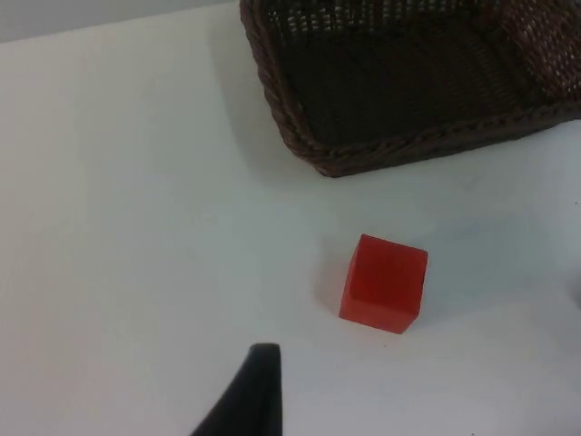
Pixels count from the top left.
| farther from camera (the red cube seen at (383, 283) vs the surface at (289, 30)) | The surface at (289, 30) |
| farther from camera (the surface at (402, 314) vs the surface at (546, 238)) | The surface at (546, 238) |
| farther from camera (the surface at (366, 272) vs the surface at (329, 183)) | The surface at (329, 183) |
